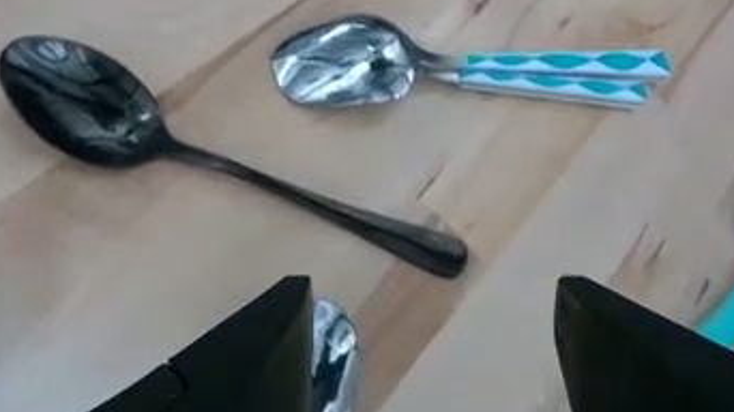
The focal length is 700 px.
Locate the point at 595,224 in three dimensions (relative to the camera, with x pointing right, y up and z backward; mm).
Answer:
(98, -8, -297)

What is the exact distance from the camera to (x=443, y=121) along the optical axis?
11.39 inches

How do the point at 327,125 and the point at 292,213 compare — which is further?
the point at 327,125

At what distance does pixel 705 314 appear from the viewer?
0.299 meters

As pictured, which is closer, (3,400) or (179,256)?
(3,400)

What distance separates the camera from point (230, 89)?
0.259 metres

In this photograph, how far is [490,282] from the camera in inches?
10.48

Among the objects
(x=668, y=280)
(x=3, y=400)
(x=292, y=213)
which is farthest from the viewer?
(x=668, y=280)

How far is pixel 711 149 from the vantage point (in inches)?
13.56

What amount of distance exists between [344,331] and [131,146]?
3.55 inches

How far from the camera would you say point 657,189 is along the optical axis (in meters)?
0.318

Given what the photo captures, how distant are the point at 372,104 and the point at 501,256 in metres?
0.079

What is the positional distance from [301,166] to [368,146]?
0.030 m

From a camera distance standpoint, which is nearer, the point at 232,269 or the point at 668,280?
the point at 232,269

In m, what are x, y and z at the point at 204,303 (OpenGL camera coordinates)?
(-0.052, -0.031, -0.224)

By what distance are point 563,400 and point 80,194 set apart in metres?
0.183

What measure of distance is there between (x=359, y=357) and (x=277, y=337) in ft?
0.512

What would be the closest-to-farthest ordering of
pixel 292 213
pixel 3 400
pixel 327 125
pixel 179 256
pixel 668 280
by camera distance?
pixel 3 400 → pixel 179 256 → pixel 292 213 → pixel 327 125 → pixel 668 280

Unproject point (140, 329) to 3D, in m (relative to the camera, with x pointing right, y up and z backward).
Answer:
(-0.069, -0.037, -0.213)

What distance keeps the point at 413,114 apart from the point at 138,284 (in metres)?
0.128

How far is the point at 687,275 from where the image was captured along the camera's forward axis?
0.999ft

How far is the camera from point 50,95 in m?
0.212

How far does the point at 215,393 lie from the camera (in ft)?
0.226
